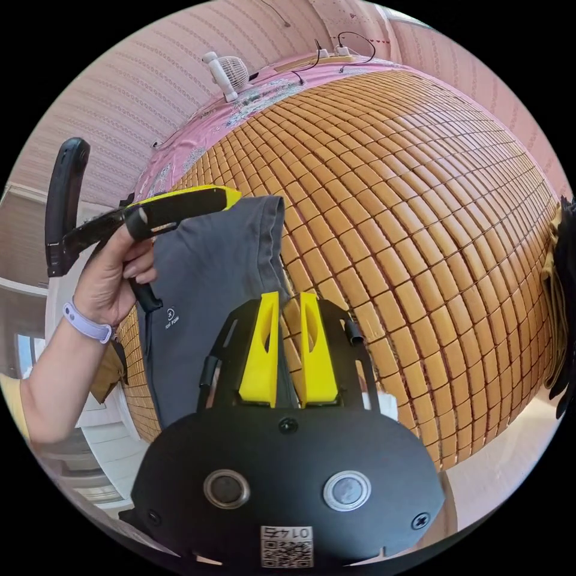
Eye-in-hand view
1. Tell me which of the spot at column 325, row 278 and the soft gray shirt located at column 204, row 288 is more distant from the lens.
I think the soft gray shirt located at column 204, row 288.
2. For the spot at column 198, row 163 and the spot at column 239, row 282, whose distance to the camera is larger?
The spot at column 198, row 163 is the more distant one.
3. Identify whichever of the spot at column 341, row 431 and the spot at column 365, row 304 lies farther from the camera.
I'd go with the spot at column 365, row 304.
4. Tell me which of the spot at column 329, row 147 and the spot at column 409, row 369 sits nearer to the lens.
the spot at column 409, row 369
